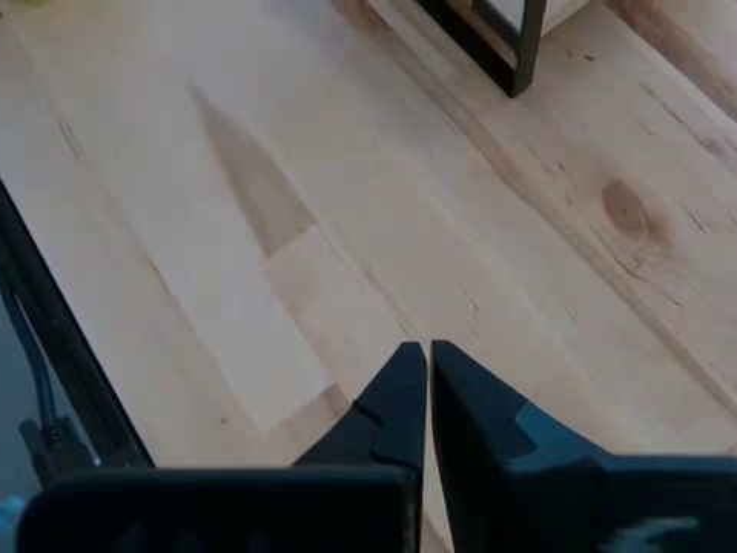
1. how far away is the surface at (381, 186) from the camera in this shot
25.0 cm.
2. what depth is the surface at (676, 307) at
21.4 cm.
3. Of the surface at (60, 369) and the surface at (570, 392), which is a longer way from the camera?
The surface at (60, 369).
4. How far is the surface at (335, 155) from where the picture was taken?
25.8 cm.
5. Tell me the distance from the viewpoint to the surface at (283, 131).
26.7 cm.
